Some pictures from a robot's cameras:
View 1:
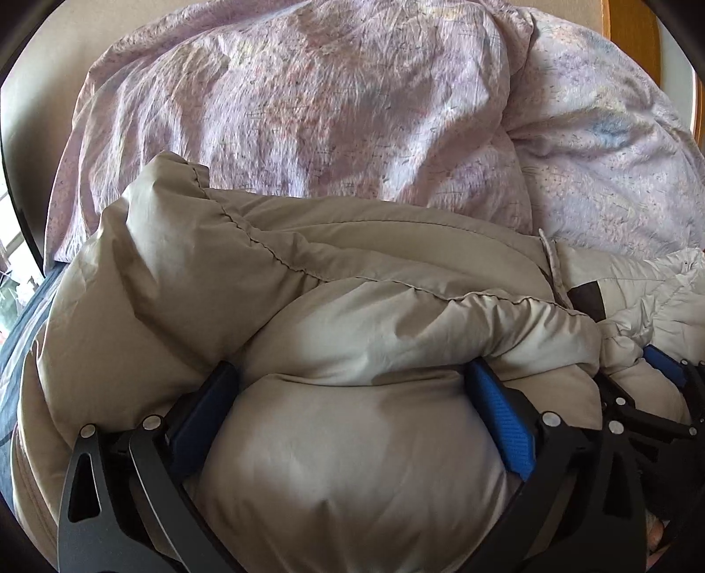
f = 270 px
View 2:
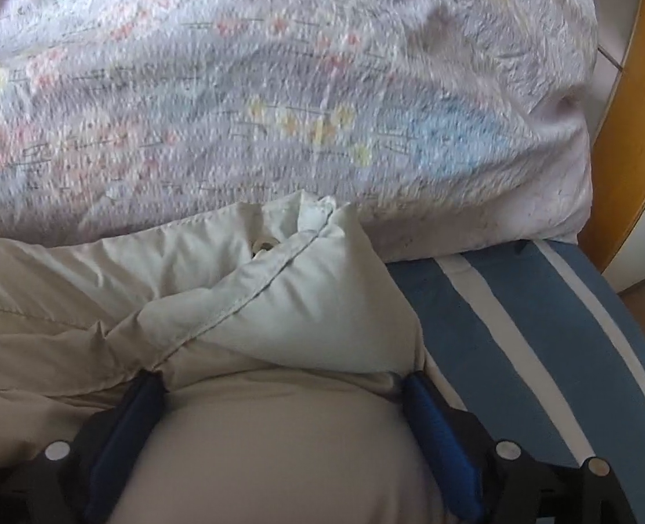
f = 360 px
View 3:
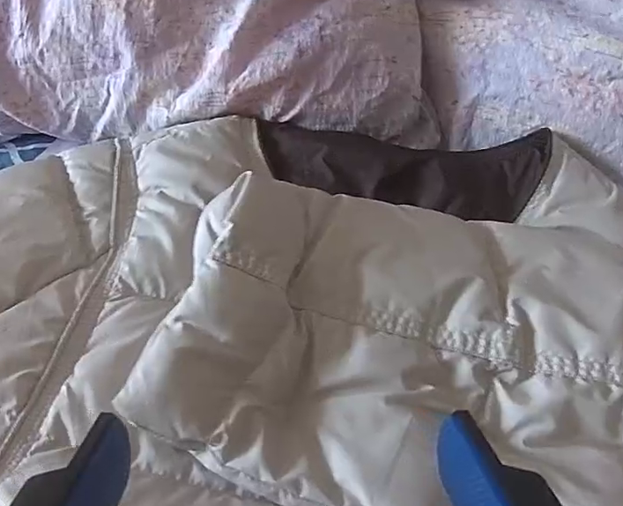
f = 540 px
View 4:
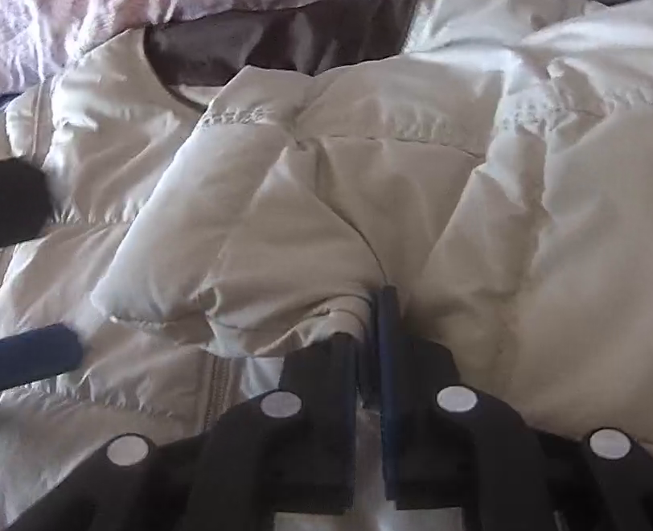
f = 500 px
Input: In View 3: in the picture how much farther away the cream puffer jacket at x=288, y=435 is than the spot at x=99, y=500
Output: 11.1 cm
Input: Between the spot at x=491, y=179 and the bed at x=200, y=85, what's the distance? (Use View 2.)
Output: 15.7 cm
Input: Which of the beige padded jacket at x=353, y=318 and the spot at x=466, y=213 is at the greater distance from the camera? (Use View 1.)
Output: the spot at x=466, y=213
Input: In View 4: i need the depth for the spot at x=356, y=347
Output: 10.1 cm
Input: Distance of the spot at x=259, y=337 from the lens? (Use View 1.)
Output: 10.3 cm
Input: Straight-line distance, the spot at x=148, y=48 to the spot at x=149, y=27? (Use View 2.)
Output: 0.9 cm
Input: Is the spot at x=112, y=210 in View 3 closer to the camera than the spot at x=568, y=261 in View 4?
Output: nope
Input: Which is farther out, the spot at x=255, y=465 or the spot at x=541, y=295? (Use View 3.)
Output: the spot at x=541, y=295
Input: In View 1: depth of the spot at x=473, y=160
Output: 16.9 cm
